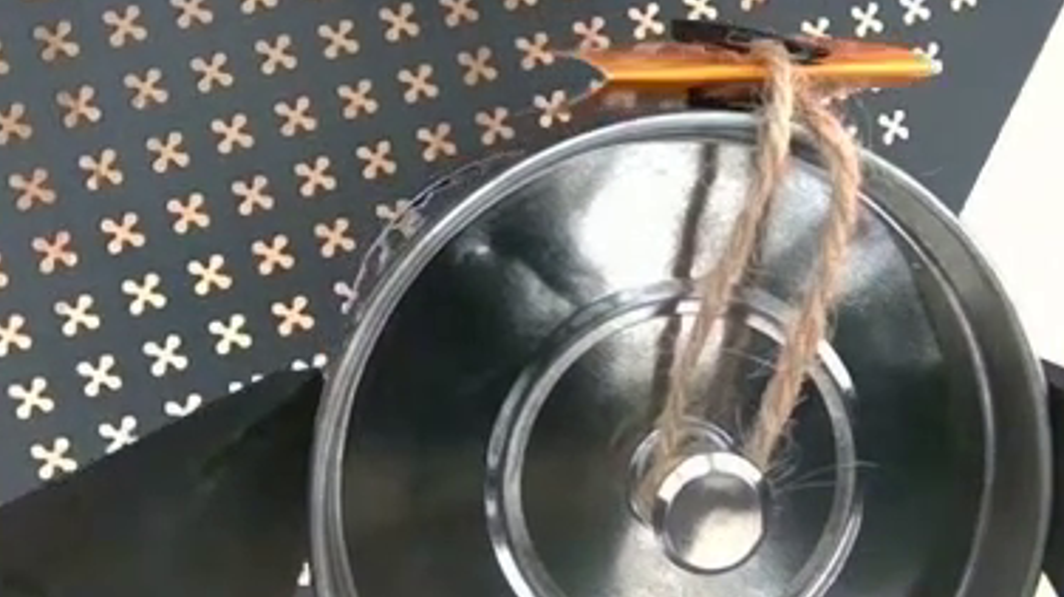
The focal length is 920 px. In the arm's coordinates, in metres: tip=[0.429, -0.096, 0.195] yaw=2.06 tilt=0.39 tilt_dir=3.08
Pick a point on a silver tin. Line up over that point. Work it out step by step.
Silver tin: pixel (677, 490)
Going straight down, the gripper lands at: (671, 397)
Gap right in the picture ≈ -0.005 m
Gap up in the picture ≈ -0.005 m
Picture right, in the arm's axes = (cos(yaw), sin(yaw)) = (cos(2.06), sin(2.06)) = (-0.470, 0.883)
Picture up, in the arm's axes = (-sin(yaw), cos(yaw)) = (-0.883, -0.470)
Move = gap right · picture right + gap up · picture up = -0.005 · (-0.470, 0.883) + (-0.005) · (-0.883, -0.470) = (0.007, -0.002) m
Goal = tip + move = (0.429, -0.096) + (0.007, -0.002) = (0.436, -0.098) m
Length of the move = √(0.007² + (-0.002)²) = 0.007 m
Lined up to begin with (within 0.02 m)? 0.007 < 0.02, so yes
